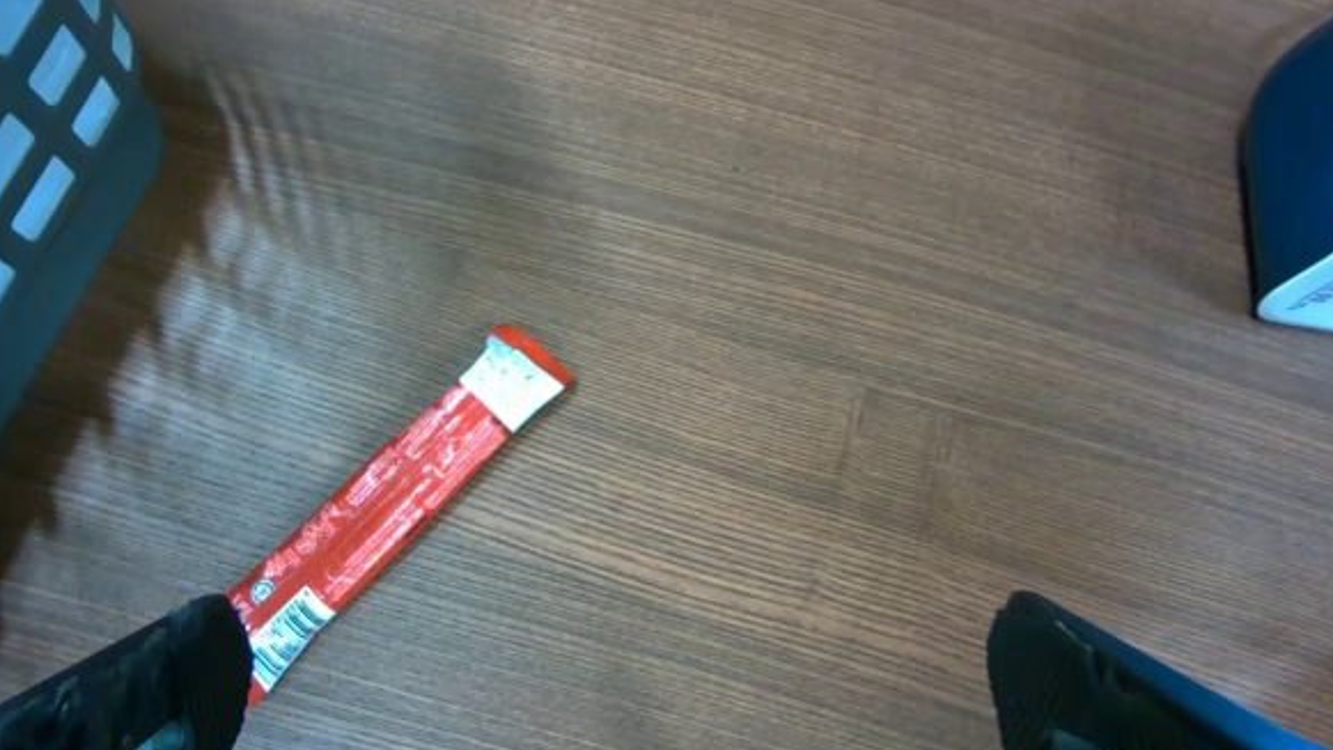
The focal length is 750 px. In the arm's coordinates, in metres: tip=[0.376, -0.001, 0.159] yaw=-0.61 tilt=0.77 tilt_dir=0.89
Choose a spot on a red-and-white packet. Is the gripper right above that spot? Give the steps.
Red-and-white packet: pixel (313, 576)
Spot straight below the gripper: (587, 620)
Offset right in the image ≈ -0.090 m
Offset up in the image ≈ 0.012 m
Image right, in the arm's axes = (cos(yaw), sin(yaw)) = (cos(-0.61), sin(-0.61)) = (0.820, -0.573)
Image up, in the arm's axes = (-sin(yaw), cos(yaw)) = (0.573, 0.820)
Move = offset right × image right + offset up × image up = -0.090 × (0.820, -0.573) + 0.012 × (0.573, 0.820) = (-0.067, 0.061) m
Goal = tip + move = (0.376, -0.001) + (-0.067, 0.061) = (0.309, 0.060) m
Length of the move = √((-0.067)² + 0.061²) = 0.091 m
Lined up (within 0.02 m)? 0.091 ≥ 0.02, so no
